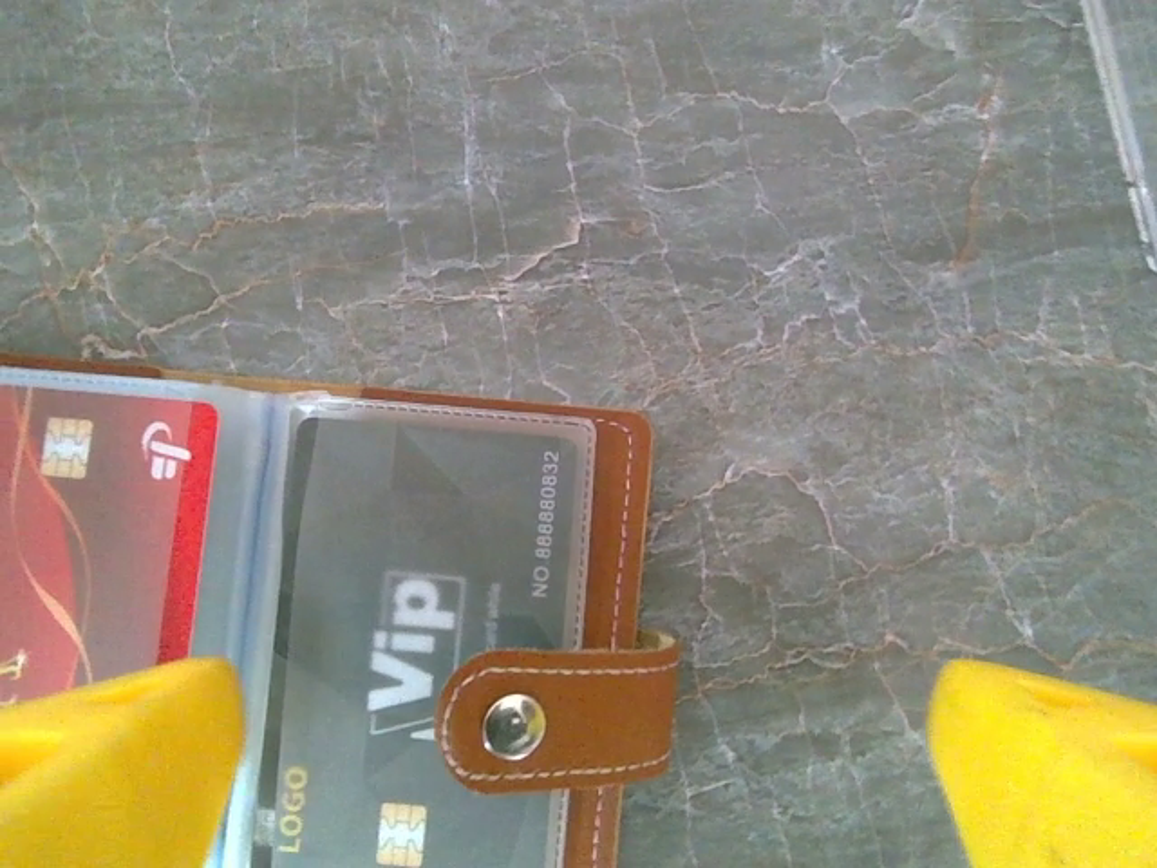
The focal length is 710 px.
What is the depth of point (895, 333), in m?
0.141
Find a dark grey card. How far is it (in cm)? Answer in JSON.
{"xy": [436, 543], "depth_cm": 12.8}
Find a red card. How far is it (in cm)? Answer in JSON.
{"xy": [105, 474], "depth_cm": 12.8}
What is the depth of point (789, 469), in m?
0.140
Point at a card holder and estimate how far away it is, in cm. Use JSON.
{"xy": [604, 695], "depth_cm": 11.5}
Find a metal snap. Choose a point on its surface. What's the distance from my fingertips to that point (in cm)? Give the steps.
Where the fingertips would meet: pixel (588, 694), depth ≈ 9.3 cm
Metal snap: pixel (516, 718), depth ≈ 11.0 cm
Forward = object depth - fingertip depth = 11.0 - 9.3 = 1.7 cm
Right of the fingertips ≈ -1.1 cm
Down from the fingertips ≈ 1.0 cm
Straight-line distance = √(forward² + right² + down²) = √(1.7² + (-1.1)² + 1.0²) = 2.3 cm
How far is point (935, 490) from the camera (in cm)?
13.8
